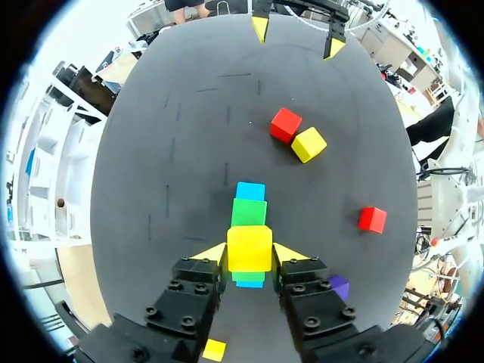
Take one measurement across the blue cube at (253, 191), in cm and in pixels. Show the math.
Real size ≈ 2.9 cm
Endpoints: (237, 190), (264, 192)
Apparent size = √((264 − 237)² + (192 − 190)²) = 27 px
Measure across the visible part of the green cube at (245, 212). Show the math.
Real size ≈ 3.0 cm
Endpoints: (232, 211), (266, 215)
Apparent size = √((266 − 232)² + (215 − 211)²) = 34 px
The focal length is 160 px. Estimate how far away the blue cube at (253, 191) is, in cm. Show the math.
Distance from the camera = focal length × real size ÷ apparent size = 160 × 2.9 ÷ 27 = 17.2 cm
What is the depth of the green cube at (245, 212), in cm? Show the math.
Distance from the camera = focal length × real size ÷ apparent size = 160 × 3.0 ÷ 34 = 14.1 cm
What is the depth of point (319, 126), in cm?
21.3
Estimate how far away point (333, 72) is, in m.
0.233
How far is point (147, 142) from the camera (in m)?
0.218
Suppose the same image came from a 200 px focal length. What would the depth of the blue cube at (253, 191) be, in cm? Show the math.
Distance from the camera = focal length × real size ÷ apparent size = 200 × 2.9 ÷ 27 = 21.5 cm
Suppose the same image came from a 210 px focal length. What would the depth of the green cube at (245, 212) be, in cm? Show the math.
Distance from the camera = focal length × real size ÷ apparent size = 210 × 3.0 ÷ 34 = 18.5 cm
